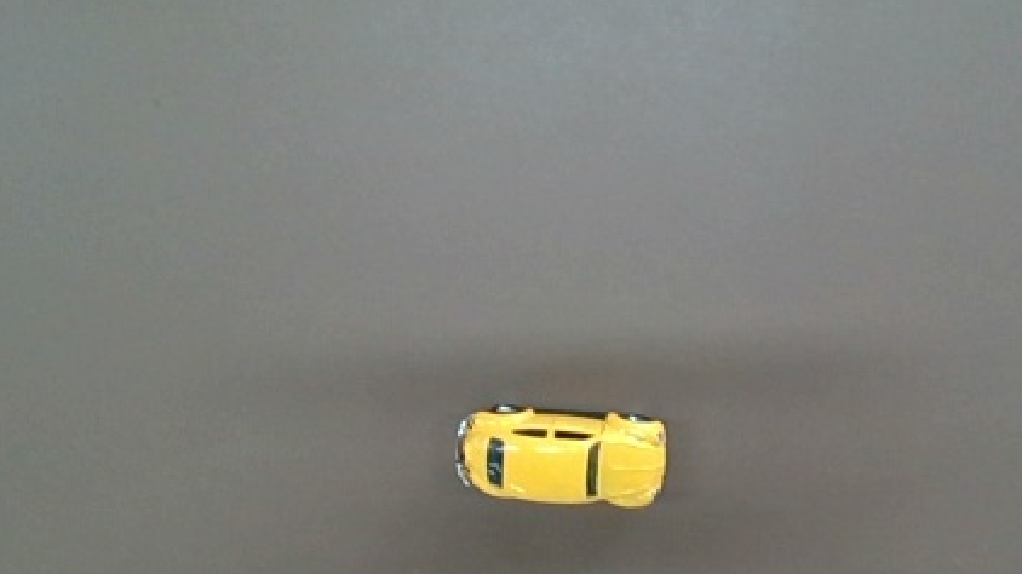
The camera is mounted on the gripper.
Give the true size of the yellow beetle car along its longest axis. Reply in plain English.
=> 107 mm.
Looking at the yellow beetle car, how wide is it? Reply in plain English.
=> 48 mm
